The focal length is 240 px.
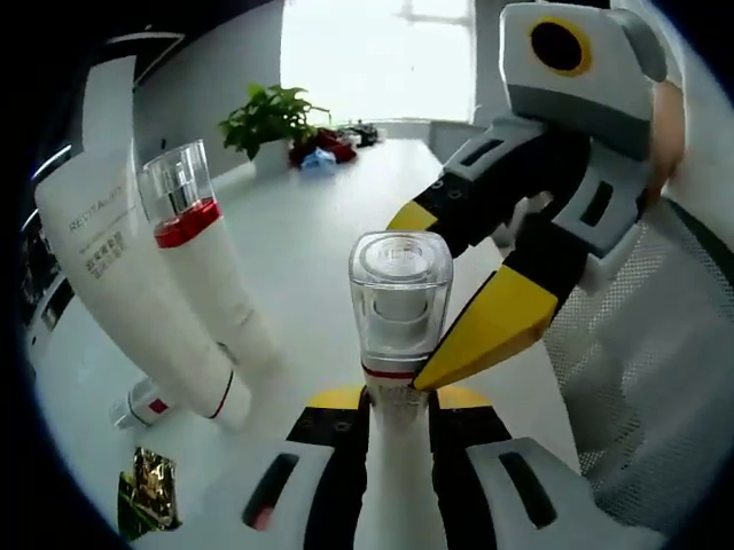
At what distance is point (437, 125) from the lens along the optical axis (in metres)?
1.136

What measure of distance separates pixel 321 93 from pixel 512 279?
232.7 cm

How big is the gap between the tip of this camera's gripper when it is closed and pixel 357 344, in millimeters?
69

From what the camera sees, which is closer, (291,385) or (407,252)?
(407,252)

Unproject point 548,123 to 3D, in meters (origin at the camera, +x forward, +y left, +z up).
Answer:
(0.081, -0.077, 0.078)

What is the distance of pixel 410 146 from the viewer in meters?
1.136

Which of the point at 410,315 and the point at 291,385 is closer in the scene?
the point at 410,315

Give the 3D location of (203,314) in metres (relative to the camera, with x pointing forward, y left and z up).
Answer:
(0.107, 0.106, -0.018)

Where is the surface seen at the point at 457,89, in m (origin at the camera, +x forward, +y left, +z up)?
(1.559, -0.573, 1.672)

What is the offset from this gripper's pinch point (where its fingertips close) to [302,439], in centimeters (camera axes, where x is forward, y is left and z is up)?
(-6.3, 2.6, 0.1)

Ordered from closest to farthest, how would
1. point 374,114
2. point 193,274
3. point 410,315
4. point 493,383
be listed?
1. point 410,315
2. point 193,274
3. point 493,383
4. point 374,114

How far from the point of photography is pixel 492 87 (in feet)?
4.723

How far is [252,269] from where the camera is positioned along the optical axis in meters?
0.271

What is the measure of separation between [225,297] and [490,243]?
0.310 metres

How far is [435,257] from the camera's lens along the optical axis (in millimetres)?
67

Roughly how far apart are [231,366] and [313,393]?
6.1 centimetres

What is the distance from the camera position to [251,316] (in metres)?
0.144

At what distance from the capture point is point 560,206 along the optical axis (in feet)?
0.217

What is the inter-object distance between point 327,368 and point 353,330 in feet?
0.136

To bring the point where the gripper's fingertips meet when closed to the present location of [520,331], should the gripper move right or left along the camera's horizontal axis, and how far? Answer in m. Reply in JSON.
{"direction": "right", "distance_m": 0.038}

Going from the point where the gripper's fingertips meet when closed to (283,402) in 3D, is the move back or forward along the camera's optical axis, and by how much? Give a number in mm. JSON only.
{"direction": "forward", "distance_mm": 20}

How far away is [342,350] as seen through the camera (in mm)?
184

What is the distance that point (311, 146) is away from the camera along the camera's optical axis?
759mm

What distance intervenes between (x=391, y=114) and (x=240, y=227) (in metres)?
1.943

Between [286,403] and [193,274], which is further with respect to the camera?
[286,403]

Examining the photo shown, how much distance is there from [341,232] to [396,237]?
287 mm

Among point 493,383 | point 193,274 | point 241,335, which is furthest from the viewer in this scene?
point 493,383
